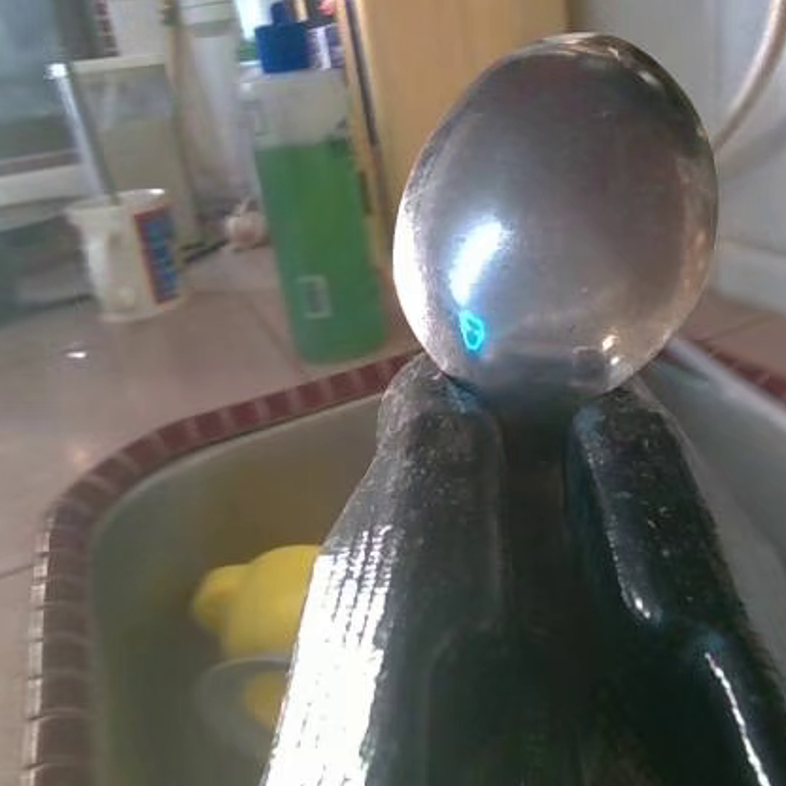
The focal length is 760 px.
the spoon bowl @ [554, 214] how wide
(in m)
0.03
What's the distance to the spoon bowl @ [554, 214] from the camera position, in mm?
79
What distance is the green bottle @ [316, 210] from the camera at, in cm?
43
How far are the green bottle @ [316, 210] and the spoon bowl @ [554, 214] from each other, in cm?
37
